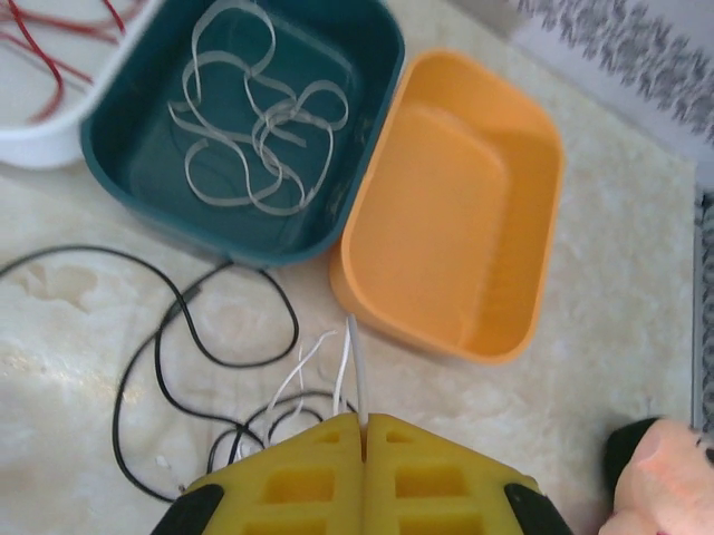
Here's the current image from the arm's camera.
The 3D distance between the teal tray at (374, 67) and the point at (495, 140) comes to 14.1 cm.
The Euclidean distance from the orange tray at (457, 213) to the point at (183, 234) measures 24.7 cm.
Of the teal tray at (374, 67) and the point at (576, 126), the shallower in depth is the teal tray at (374, 67).
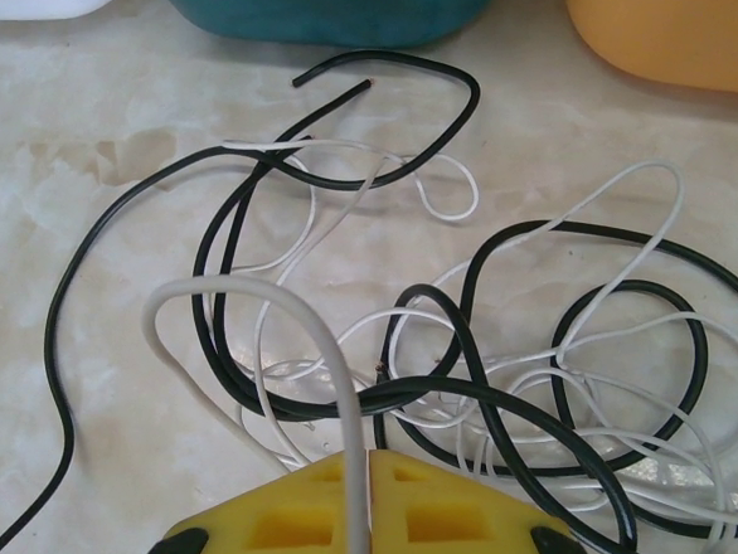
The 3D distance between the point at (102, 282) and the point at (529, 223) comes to 16.3 cm.
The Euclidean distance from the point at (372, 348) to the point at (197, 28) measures 16.3 cm.
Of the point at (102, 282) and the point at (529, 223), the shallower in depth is the point at (529, 223).
